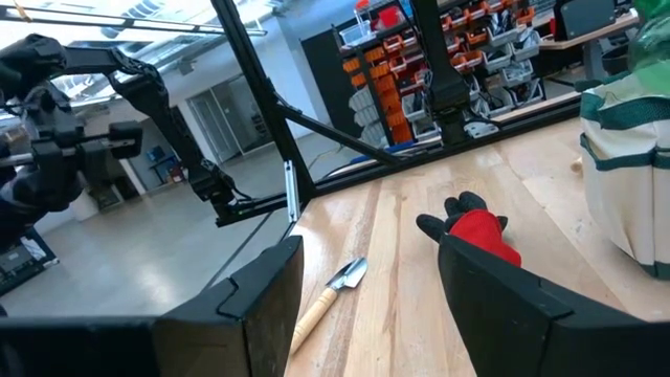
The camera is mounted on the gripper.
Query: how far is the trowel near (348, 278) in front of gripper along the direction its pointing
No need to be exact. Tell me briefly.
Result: Close to 11 inches.
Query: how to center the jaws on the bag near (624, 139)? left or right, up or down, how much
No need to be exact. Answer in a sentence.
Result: 8 inches right and 0 inches up should do it.
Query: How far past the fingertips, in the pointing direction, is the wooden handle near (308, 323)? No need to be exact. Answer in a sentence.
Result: I'd say 8 inches.
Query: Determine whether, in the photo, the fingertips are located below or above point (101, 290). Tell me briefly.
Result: In the photo, the fingertips are above point (101, 290).
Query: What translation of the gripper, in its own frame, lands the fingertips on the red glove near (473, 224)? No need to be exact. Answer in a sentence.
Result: In the end effector's own frame, reaching the red glove near (473, 224) takes a move of 5 inches right, 4 inches down and 8 inches forward.
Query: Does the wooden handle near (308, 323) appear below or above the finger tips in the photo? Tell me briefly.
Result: In the photo, the wooden handle near (308, 323) is below the finger tips.
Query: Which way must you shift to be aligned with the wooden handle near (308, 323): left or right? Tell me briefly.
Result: Confirmed: left.
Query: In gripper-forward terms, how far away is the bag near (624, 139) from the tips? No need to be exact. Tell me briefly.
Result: About 6 inches, forward only.
